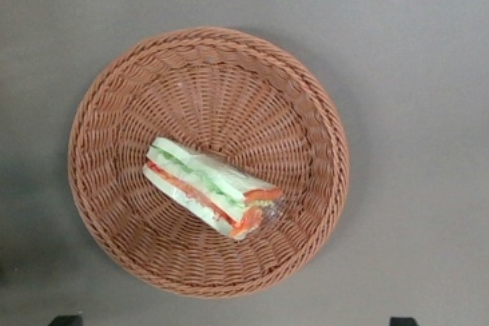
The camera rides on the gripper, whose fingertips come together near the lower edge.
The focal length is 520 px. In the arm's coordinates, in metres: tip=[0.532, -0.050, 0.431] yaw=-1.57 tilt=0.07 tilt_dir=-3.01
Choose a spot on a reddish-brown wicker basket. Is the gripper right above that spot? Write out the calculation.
Reddish-brown wicker basket: at (217, 91)
Going straight down, the gripper lands at: (262, 118)
Error right in the image: about -0.048 m
Error up in the image: about 0.030 m
Image right, in the arm's axes = (cos(yaw), sin(yaw)) = (cos(-1.57), sin(-1.57)) = (0.001, -1.000)
Image up, in the arm's axes = (-sin(yaw), cos(yaw)) = (1.000, 0.001)
Move = error right * image right + error up * image up = -0.048 * (0.001, -1.000) + 0.030 * (1.000, 0.001) = (0.030, 0.048) m
Goal = tip + move = (0.532, -0.050) + (0.030, 0.048) = (0.562, -0.002) m
Distance to move = sqrt(0.030^2 + 0.048^2) = 0.057 m
Lined up (within 0.02 m)? 0.057 >= 0.02, so no
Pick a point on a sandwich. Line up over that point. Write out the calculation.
Sandwich: at (226, 198)
Going straight down, the gripper lands at: (262, 118)
Error right in the image: about -0.033 m
Error up in the image: about -0.060 m
Image right, in the arm's axes = (cos(yaw), sin(yaw)) = (cos(-1.57), sin(-1.57)) = (0.001, -1.000)
Image up, in the arm's axes = (-sin(yaw), cos(yaw)) = (1.000, 0.001)
Move = error right * image right + error up * image up = -0.033 * (0.001, -1.000) + (-0.060) * (1.000, 0.001) = (-0.060, 0.033) m
Goal = tip + move = (0.532, -0.050) + (-0.060, 0.033) = (0.472, -0.017) m
Distance to move = sqrt((-0.060)^2 + 0.033^2) = 0.068 m
Already lined up (within 0.02 m)? 0.068 >= 0.02, so no
